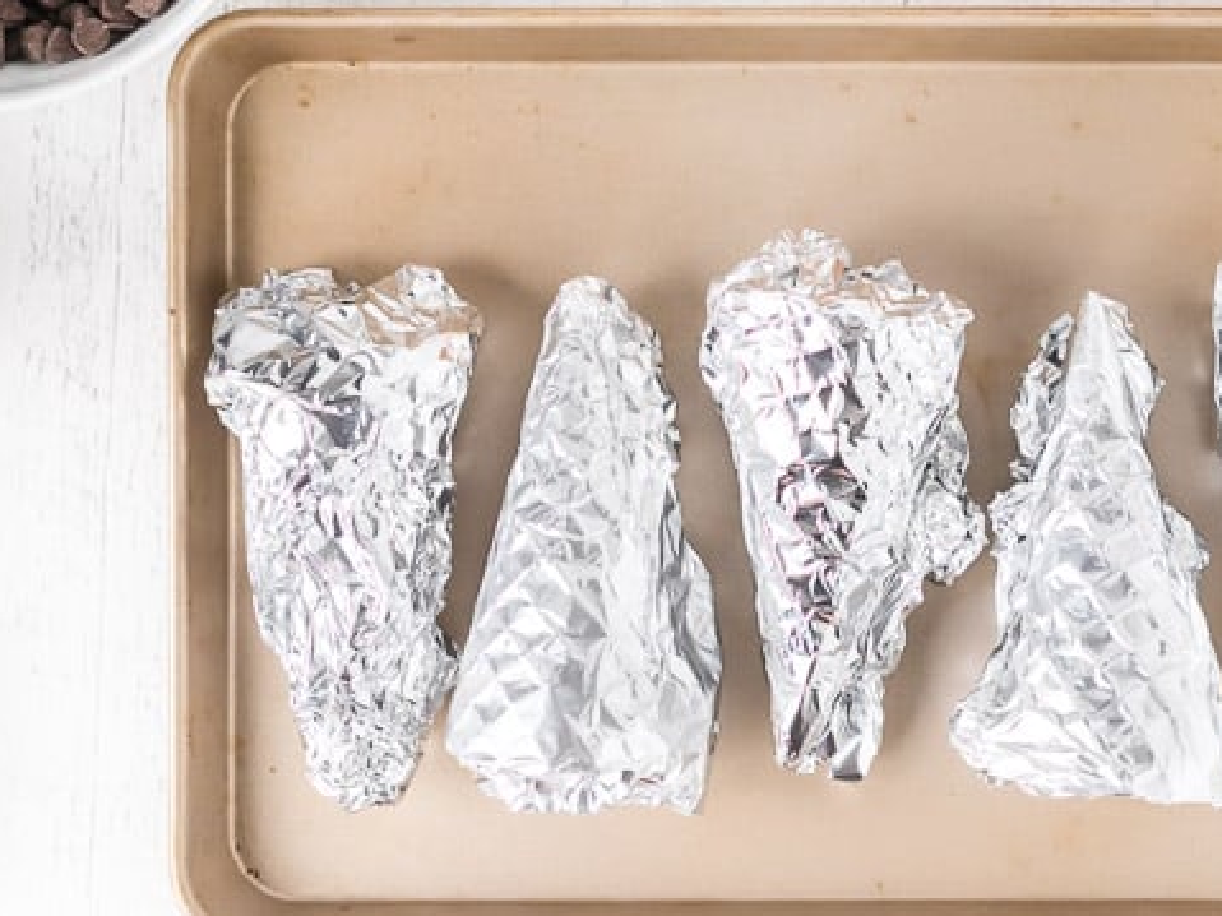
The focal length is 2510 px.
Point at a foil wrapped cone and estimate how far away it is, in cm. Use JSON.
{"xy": [840, 478], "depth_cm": 70.4}
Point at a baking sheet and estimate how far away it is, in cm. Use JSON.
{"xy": [1019, 248], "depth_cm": 74.0}
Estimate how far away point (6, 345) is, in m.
0.75
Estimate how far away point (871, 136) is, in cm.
74.0
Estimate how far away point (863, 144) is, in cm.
74.0
